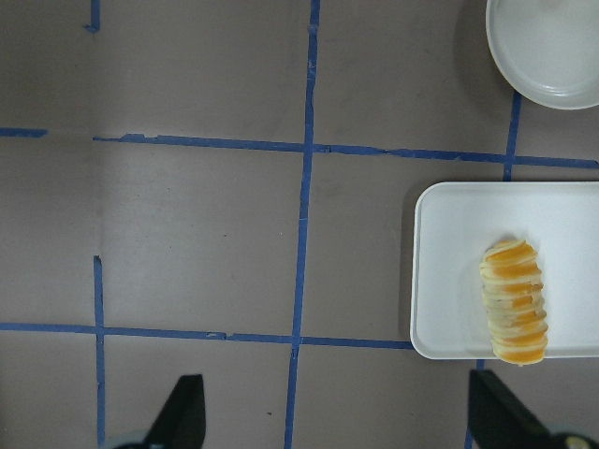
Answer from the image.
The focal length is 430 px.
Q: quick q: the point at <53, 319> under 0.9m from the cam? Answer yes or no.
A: Yes
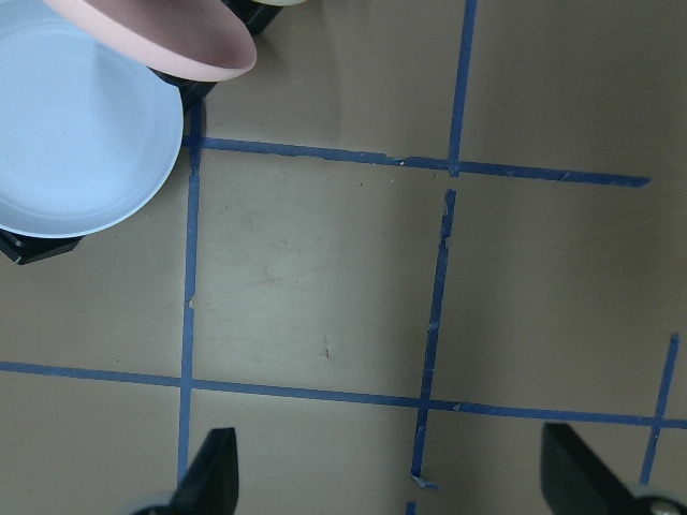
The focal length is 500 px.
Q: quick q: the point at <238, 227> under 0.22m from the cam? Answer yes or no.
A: No
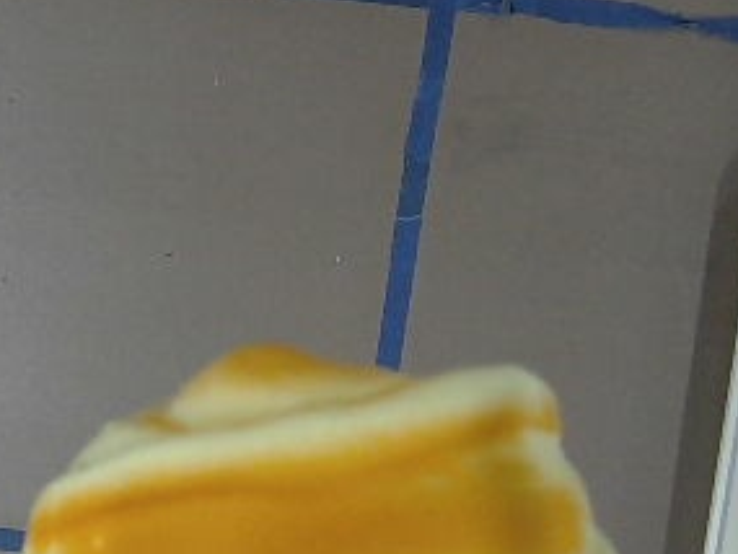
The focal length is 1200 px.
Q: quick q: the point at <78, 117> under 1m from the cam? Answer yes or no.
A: Yes
